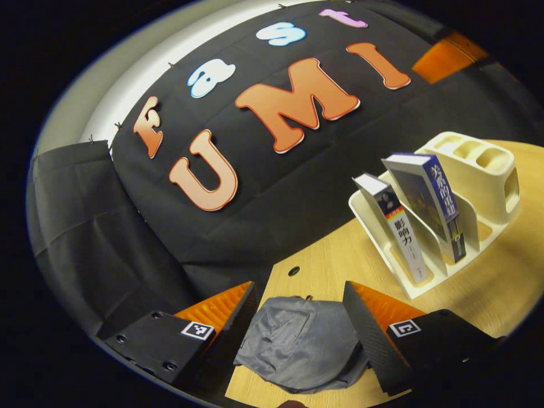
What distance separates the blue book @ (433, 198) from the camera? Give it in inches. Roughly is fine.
Its depth is about 8 inches.
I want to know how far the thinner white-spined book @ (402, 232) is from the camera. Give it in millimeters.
Around 218 millimeters.
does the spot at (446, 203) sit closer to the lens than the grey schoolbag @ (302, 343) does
Yes
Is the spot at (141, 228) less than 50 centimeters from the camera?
No
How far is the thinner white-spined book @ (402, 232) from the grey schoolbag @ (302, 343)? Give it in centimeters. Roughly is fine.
It comes to 34 centimeters.
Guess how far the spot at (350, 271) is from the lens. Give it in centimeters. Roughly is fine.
44 centimeters, roughly.
